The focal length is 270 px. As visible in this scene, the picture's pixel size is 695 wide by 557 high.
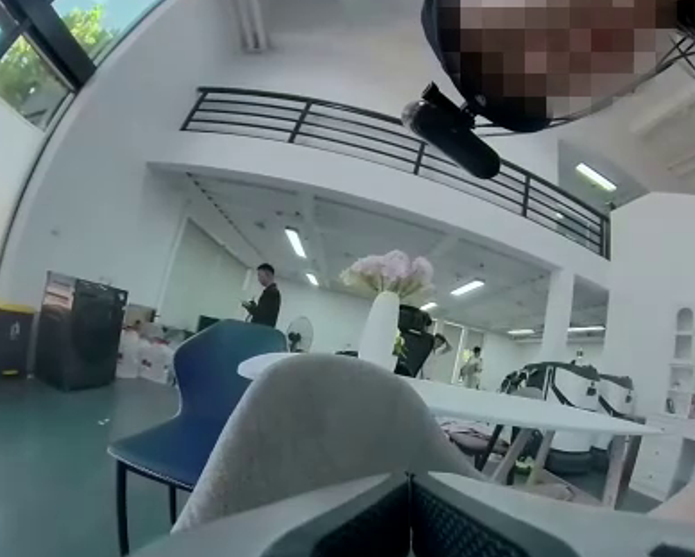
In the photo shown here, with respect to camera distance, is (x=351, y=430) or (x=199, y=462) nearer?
(x=351, y=430)

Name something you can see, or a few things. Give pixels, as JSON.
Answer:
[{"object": "window", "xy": [42, 49]}]

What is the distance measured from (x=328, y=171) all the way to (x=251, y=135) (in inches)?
43.97

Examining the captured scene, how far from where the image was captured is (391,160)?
10.191 feet

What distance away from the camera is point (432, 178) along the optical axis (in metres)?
3.081

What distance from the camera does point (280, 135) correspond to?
313.6cm

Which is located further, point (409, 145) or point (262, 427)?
point (409, 145)

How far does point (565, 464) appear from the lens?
1428mm

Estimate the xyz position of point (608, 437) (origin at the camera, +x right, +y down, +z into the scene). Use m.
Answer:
(2.480, 1.418, 1.532)

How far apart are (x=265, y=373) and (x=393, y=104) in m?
3.905

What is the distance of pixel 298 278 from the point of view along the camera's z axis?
6.567m

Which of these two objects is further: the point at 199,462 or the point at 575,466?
the point at 575,466

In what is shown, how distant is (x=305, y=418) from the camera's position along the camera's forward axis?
30.1 centimetres

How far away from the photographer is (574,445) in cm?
151.3

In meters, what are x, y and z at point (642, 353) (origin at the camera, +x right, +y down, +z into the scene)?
(3.215, 0.637, 1.831)

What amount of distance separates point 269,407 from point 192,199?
4.450 m

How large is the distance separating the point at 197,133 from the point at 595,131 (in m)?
5.918

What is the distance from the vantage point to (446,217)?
2783 millimetres
